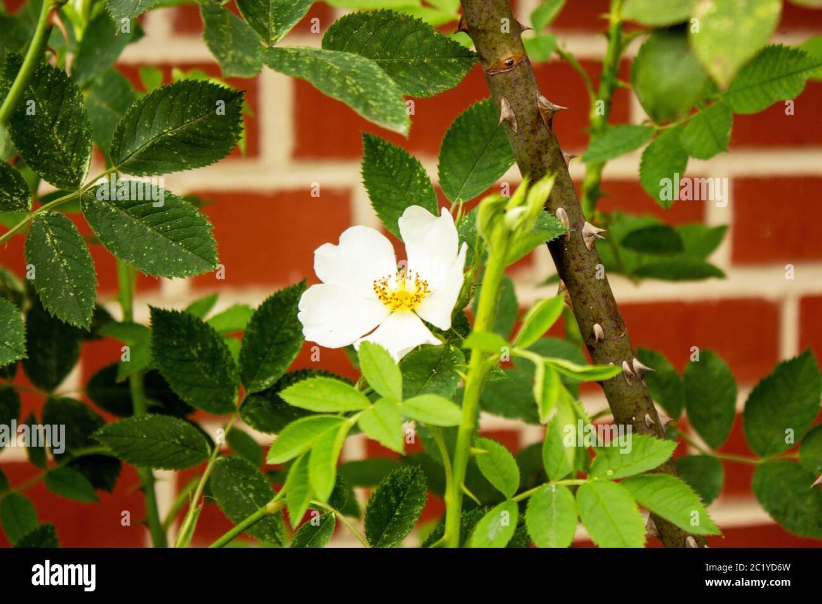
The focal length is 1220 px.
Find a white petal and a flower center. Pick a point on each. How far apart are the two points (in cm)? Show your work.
White petal: at (337, 316), depth ≈ 37.9 cm
Flower center: at (401, 290), depth ≈ 38.0 cm
Offset across the image ≈ 2.1 cm
Depth offset = 38.0 − 37.9 = 0.1 cm
Straight-line distance = √(offset across the image² + depth offset²) = √(2.1² + 0.1²) = 2.1 cm
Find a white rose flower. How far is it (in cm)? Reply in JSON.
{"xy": [385, 286], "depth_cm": 38.6}
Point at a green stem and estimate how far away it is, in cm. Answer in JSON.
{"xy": [474, 382], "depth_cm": 34.1}
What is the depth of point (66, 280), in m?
0.377
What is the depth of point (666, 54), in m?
0.342
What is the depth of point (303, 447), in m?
0.337
